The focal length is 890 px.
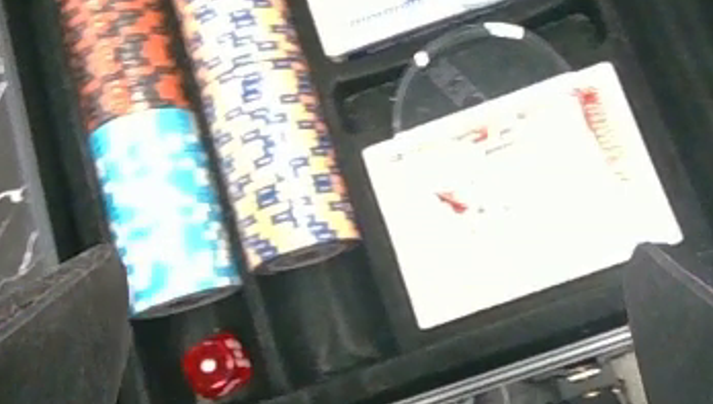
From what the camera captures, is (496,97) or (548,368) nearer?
(548,368)

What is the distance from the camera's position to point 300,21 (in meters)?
0.328

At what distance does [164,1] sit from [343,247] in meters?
0.117

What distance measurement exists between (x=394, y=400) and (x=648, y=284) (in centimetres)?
16.1

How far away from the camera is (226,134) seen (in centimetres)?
30.9

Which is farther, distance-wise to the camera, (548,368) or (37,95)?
(37,95)

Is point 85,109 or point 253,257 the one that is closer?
point 253,257

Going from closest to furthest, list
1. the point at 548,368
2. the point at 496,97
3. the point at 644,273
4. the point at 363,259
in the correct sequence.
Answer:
the point at 644,273 < the point at 548,368 < the point at 496,97 < the point at 363,259

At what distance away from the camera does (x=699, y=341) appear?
114 millimetres

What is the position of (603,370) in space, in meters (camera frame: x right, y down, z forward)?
(0.074, 0.050, 0.267)

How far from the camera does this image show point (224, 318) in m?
0.333

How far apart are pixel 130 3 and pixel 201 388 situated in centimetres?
14.1

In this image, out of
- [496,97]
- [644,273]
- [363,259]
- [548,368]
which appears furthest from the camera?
[363,259]

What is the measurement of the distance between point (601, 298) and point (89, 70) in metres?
0.194

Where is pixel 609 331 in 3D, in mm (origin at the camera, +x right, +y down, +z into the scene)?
(76, 39, 267)

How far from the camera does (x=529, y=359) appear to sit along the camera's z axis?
0.270 meters

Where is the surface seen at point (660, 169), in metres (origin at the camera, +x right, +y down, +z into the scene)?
(0.102, -0.011, 0.293)

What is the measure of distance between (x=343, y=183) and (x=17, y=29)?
13.5 centimetres

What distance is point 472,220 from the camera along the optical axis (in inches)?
11.79

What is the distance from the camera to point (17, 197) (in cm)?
37.2

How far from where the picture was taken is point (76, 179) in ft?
1.074

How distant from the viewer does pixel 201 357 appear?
317 millimetres

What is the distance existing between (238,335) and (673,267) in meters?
0.223
